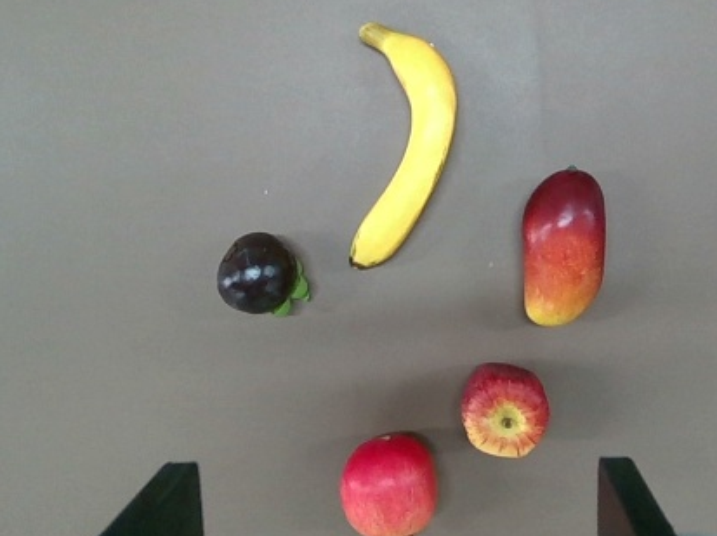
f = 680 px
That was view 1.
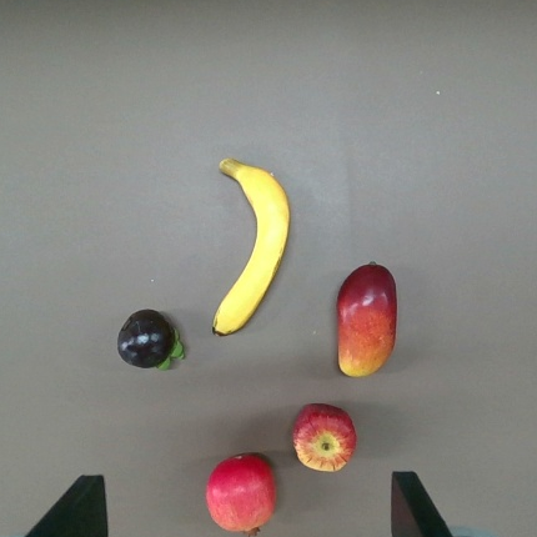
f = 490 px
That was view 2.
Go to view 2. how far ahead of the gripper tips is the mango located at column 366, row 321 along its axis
~33.3 cm
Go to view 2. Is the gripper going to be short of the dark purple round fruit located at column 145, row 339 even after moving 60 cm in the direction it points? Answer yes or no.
No
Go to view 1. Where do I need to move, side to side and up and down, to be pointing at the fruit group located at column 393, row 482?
3.0 cm to the left and 16.4 cm down
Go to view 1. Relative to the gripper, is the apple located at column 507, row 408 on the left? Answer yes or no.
No
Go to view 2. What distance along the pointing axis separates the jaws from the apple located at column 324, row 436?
~32.7 cm
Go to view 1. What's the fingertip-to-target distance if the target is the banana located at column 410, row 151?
~36.3 cm
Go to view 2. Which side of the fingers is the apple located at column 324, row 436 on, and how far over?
5.3 cm to the right
